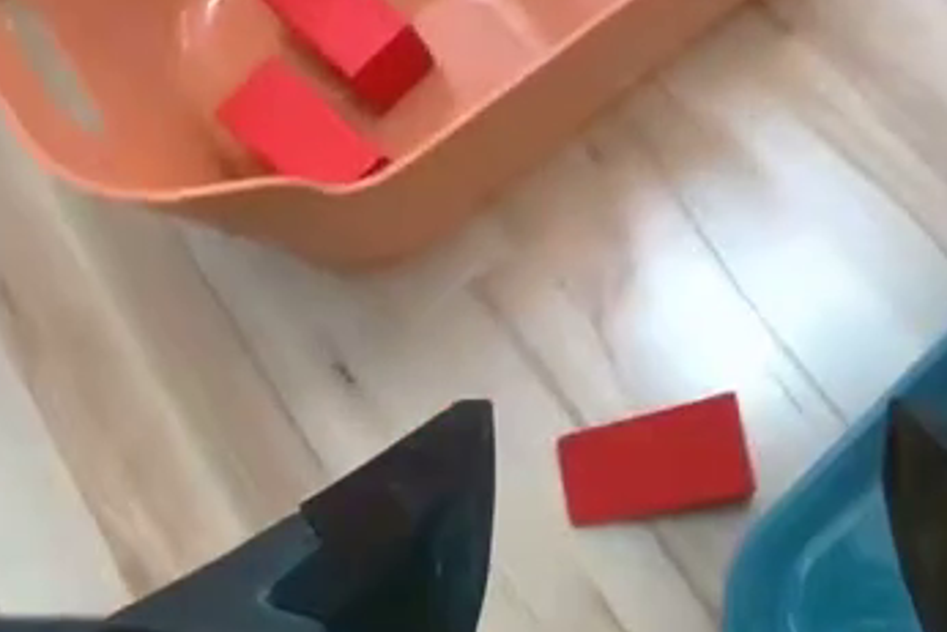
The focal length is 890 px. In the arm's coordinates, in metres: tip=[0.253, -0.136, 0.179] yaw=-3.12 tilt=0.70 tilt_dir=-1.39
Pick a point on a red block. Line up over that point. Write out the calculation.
Red block: pixel (660, 463)
Going straight down, the gripper lands at: (704, 535)
Offset right in the image ≈ -0.013 m
Offset up in the image ≈ 0.021 m
Image right, in the arm's axes = (cos(yaw), sin(yaw)) = (cos(-3.12), sin(-3.12)) = (-1.000, -0.022)
Image up, in the arm's axes = (-sin(yaw), cos(yaw)) = (0.022, -1.000)
Move = offset right × image right + offset up × image up = -0.013 × (-1.000, -0.022) + 0.021 × (0.022, -1.000) = (0.013, -0.021) m
Target = tip + move = (0.253, -0.136) + (0.013, -0.021) = (0.266, -0.157) m
Length of the move = √(0.013² + (-0.021)²) = 0.025 m
Lined up before the move (within 0.02 m)? 0.025 ≥ 0.02, so no
